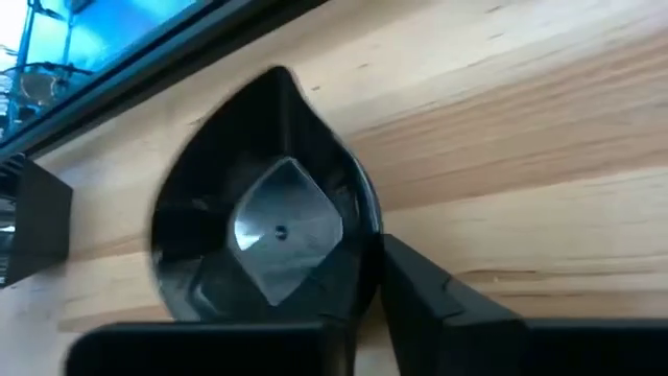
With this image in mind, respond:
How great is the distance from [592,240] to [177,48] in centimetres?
19.6

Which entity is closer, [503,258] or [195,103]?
[503,258]

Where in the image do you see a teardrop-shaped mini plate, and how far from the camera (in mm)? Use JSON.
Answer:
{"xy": [266, 209], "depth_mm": 138}

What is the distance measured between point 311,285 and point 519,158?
0.072 meters

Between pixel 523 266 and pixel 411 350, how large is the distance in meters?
0.044

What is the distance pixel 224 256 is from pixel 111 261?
0.374 ft

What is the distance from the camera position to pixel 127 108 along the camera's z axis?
0.226 m

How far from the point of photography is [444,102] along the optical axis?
0.114 metres

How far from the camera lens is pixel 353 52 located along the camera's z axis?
138mm

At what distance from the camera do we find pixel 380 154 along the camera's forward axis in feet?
0.405

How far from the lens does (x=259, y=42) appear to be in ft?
0.556

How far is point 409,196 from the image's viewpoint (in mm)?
115

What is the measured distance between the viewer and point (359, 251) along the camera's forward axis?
0.091 m

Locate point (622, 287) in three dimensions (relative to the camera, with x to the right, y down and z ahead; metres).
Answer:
(0.070, 0.024, 0.082)

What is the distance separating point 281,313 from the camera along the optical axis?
60mm

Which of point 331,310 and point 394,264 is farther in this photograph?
point 394,264

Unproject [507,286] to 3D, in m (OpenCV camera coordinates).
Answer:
(0.048, 0.028, 0.095)

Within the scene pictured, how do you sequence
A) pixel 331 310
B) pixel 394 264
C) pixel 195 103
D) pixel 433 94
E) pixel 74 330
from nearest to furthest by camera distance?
pixel 331 310, pixel 394 264, pixel 433 94, pixel 195 103, pixel 74 330
